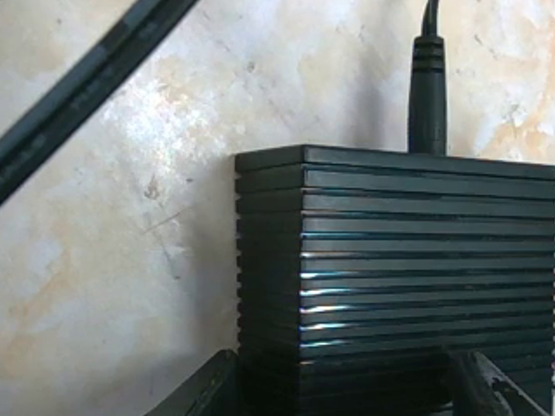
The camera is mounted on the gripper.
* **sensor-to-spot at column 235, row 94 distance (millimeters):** 156
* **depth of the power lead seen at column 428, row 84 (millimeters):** 162
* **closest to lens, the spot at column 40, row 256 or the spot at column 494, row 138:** spot at column 40, row 256
